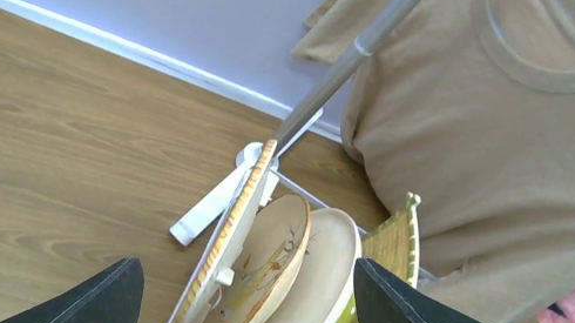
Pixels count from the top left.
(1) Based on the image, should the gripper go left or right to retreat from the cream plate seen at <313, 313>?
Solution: left
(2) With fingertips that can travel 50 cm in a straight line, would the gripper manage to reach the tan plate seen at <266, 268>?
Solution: yes
